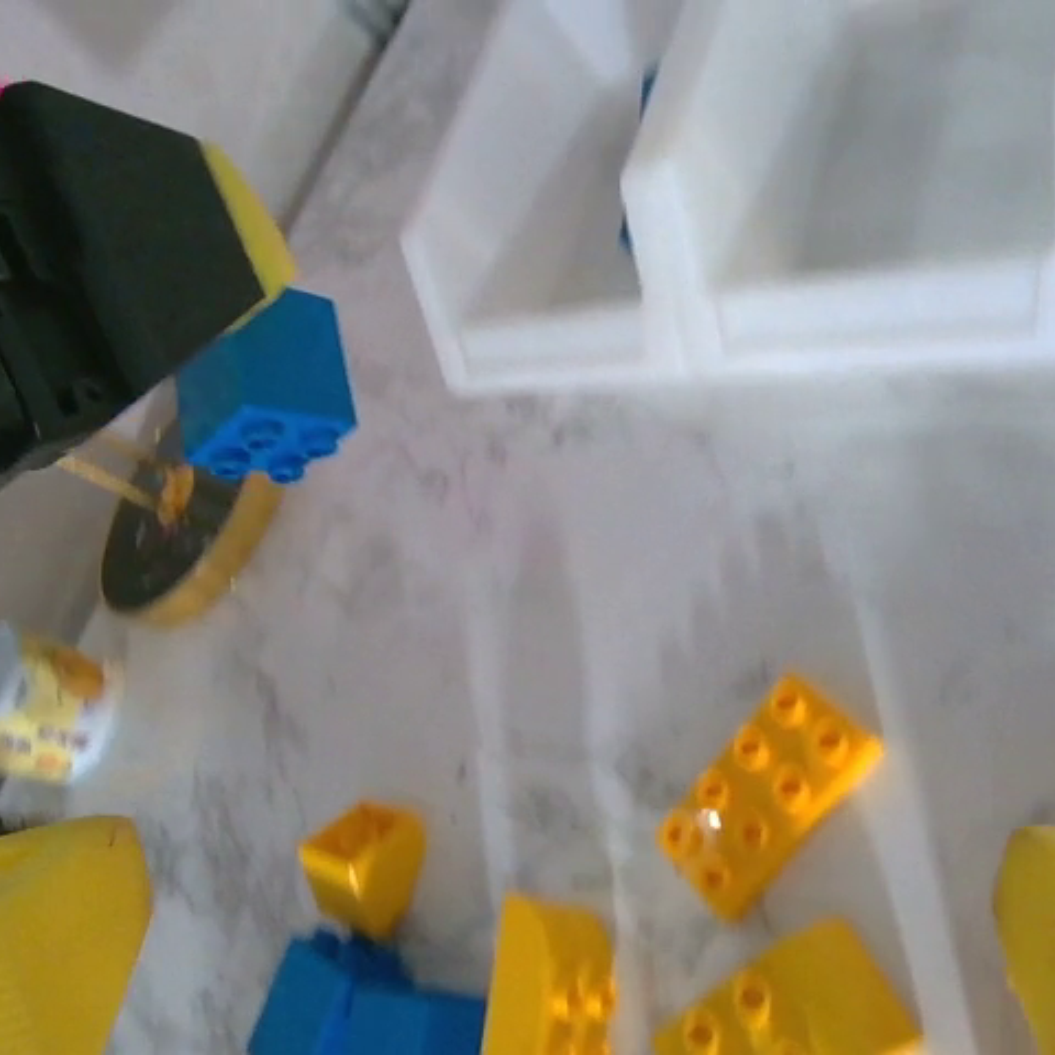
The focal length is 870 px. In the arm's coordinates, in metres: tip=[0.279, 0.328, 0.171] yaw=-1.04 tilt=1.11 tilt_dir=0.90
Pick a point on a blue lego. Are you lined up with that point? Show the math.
Blue lego: at (267, 396)
Where the gripper would land if it went straight down: (969, 978)
Gap right in the picture ≈ -0.092 m
Gap up in the picture ≈ 0.116 m
Picture right, in the arm's axes = (cos(yaw), sin(yaw)) = (cos(-1.04), sin(-1.04)) = (0.506, -0.862)
Picture up, in the arm's axes = (-sin(yaw), cos(yaw)) = (0.862, 0.506)
Move = gap right · picture right + gap up · picture up = -0.092 · (0.506, -0.862) + 0.116 · (0.862, 0.506) = (0.053, 0.138) m
New position = tip + move = (0.279, 0.328) + (0.053, 0.138) = (0.332, 0.466) m
Length of the move = √(0.053² + 0.138²) = 0.148 m
Lined up (within 0.02 m)? 0.148 ≥ 0.02, so no
